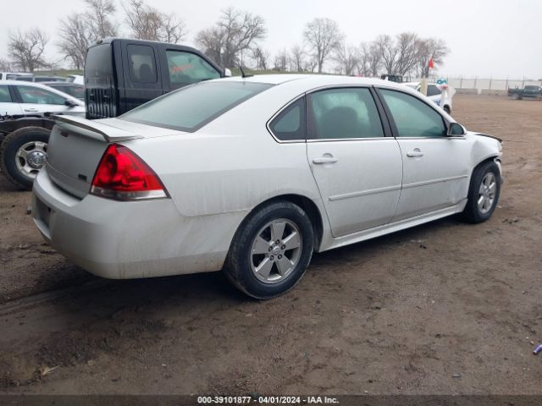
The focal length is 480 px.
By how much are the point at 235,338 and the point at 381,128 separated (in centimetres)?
215

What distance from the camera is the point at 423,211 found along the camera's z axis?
14.7ft

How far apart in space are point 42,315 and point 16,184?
13.6 feet

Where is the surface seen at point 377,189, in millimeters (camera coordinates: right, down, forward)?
(860, -113, 3879)

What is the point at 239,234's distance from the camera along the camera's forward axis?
3.11 meters

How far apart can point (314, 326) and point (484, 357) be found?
1.01 meters

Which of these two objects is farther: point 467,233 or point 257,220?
point 467,233

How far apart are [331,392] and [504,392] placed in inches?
35.2

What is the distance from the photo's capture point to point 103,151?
9.14 feet

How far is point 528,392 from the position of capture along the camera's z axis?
8.11ft

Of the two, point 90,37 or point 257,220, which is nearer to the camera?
point 257,220

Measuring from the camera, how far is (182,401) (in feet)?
7.74

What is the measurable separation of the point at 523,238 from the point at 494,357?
97.2 inches

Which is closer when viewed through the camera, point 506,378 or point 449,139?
point 506,378

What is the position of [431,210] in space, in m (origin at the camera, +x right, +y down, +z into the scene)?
(1.54, 0.07, 4.60)

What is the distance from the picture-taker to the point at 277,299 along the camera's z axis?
3.44m

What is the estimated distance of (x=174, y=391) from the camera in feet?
7.98

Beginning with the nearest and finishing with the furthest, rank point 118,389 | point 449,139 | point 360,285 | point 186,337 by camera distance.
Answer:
1. point 118,389
2. point 186,337
3. point 360,285
4. point 449,139

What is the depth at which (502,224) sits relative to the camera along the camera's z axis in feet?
17.4

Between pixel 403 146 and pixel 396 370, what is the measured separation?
208 cm

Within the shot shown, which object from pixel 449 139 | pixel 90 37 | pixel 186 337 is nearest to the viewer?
pixel 186 337

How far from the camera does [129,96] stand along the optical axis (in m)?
6.24

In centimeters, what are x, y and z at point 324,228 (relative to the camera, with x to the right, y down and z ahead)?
(41, 20, 363)
